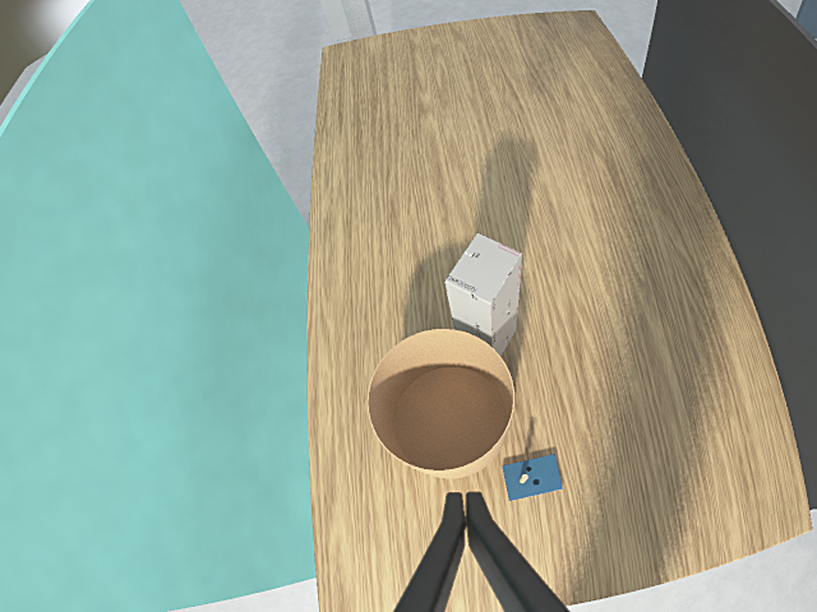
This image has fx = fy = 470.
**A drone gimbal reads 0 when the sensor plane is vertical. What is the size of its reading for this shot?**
~63 degrees

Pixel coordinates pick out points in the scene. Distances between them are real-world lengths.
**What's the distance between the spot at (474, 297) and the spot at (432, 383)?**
~7.2 inches

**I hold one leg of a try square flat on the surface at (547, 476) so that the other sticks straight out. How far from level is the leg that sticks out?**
~89 degrees

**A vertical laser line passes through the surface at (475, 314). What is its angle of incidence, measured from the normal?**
~90 degrees

